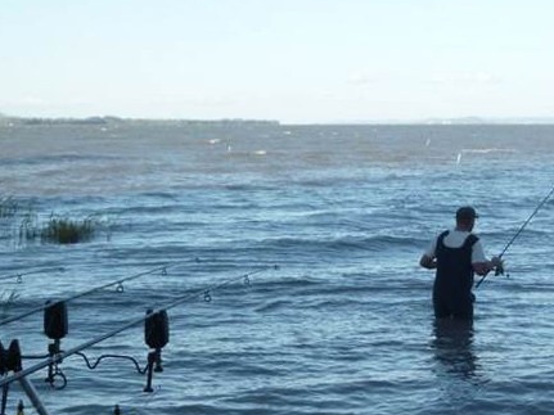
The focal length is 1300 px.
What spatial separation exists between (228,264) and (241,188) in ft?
76.5

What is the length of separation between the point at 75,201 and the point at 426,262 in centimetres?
2536

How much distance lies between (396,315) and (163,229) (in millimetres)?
13892

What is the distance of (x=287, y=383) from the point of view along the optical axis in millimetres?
12191

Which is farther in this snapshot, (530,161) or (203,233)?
(530,161)

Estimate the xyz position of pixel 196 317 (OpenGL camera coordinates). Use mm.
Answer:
(-998, -1369, -16168)

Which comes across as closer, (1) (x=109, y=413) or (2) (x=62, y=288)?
(1) (x=109, y=413)

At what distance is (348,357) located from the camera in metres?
13.6

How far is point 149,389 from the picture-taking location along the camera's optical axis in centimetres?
650

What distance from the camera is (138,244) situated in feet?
85.3

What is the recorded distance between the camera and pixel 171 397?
37.6 ft

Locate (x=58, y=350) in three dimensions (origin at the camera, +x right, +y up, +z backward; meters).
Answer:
(-0.92, -0.60, -5.53)

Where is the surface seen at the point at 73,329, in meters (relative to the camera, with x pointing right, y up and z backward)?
(-2.34, -1.41, -15.19)

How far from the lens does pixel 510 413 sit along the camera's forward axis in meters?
10.9

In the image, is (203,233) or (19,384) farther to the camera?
(203,233)

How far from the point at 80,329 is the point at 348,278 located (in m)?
6.33

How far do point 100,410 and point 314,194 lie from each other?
32052 millimetres

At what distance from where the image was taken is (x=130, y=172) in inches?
2253

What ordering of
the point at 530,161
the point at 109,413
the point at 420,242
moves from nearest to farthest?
the point at 109,413 < the point at 420,242 < the point at 530,161

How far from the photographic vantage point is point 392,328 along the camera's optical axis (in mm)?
15501

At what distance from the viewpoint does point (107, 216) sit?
33.0 m

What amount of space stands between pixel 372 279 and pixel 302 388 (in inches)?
334

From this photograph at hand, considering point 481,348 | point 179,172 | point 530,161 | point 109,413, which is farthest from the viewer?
point 530,161
